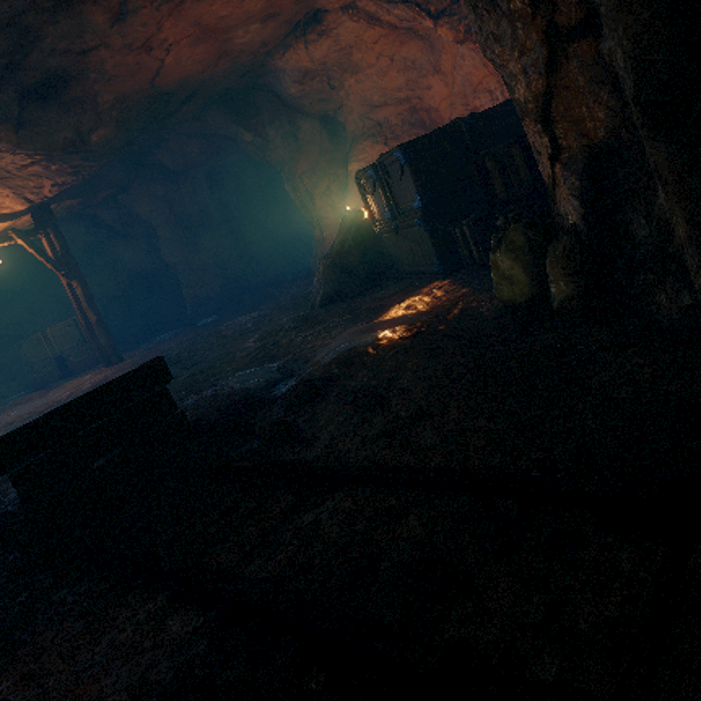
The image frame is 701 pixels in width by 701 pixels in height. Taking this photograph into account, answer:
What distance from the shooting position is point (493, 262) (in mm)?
3980

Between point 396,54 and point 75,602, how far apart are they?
10.8 m

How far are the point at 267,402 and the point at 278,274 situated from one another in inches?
601

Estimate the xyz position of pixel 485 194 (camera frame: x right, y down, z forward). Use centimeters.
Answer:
(140, -164, 533)

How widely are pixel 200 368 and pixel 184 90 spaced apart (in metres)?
6.82

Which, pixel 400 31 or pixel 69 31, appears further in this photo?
pixel 400 31

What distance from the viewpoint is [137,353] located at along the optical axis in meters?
15.2

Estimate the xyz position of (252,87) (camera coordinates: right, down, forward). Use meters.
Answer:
(-2.40, -6.50, 12.12)

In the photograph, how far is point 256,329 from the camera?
974cm

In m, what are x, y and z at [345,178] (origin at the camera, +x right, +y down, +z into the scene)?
(-0.13, -4.50, 13.10)

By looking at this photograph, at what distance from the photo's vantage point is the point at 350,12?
919cm

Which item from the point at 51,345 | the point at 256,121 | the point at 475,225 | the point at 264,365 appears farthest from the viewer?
the point at 51,345

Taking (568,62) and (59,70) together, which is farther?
(59,70)

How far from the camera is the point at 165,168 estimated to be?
50.8 feet

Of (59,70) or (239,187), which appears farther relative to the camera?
(239,187)

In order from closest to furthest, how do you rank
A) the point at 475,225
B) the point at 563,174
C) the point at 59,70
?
the point at 563,174 < the point at 475,225 < the point at 59,70

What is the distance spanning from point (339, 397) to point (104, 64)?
23.4 ft

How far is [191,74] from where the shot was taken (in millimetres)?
9701

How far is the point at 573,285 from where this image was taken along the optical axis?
330 cm

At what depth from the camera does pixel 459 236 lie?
6288 mm

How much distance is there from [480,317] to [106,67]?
7313mm

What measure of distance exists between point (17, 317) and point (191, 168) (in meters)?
10.1

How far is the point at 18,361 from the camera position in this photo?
19.1m
